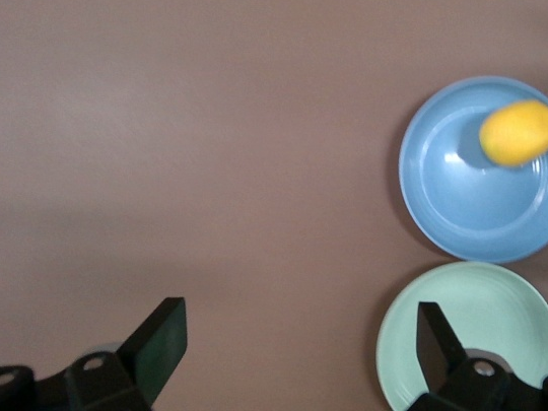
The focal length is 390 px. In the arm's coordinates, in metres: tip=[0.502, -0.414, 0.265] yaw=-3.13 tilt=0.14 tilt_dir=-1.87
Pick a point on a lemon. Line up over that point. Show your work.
Lemon: pixel (520, 131)
Spot straight below the gripper: (308, 239)
Offset right in the image ≈ 0.189 m
Offset up in the image ≈ 0.102 m
Image right, in the arm's axes = (cos(yaw), sin(yaw)) = (cos(-3.13), sin(-3.13)) = (-1.000, -0.012)
Image up, in the arm's axes = (-sin(yaw), cos(yaw)) = (0.012, -1.000)
Move = offset right × image right + offset up × image up = 0.189 × (-1.000, -0.012) + 0.102 × (0.012, -1.000) = (-0.188, -0.104) m
Target = tip + move = (0.502, -0.414) + (-0.188, -0.104) = (0.314, -0.518) m
Length of the move = √((-0.188)² + (-0.104)²) = 0.215 m
Lined up before the move (within 0.02 m)? 0.215 ≥ 0.02, so no
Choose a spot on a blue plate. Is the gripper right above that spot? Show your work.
Blue plate: pixel (455, 198)
Spot straight below the gripper: (308, 239)
Offset right in the image ≈ 0.160 m
Offset up in the image ≈ 0.042 m
Image right, in the arm's axes = (cos(yaw), sin(yaw)) = (cos(-3.13), sin(-3.13)) = (-1.000, -0.012)
Image up, in the arm's axes = (-sin(yaw), cos(yaw)) = (0.012, -1.000)
Move = offset right × image right + offset up × image up = 0.160 × (-1.000, -0.012) + 0.042 × (0.012, -1.000) = (-0.159, -0.044) m
Target = tip + move = (0.502, -0.414) + (-0.159, -0.044) = (0.343, -0.458) m
Length of the move = √((-0.159)² + (-0.044)²) = 0.165 m
Lined up (within 0.02 m)? 0.165 ≥ 0.02, so no
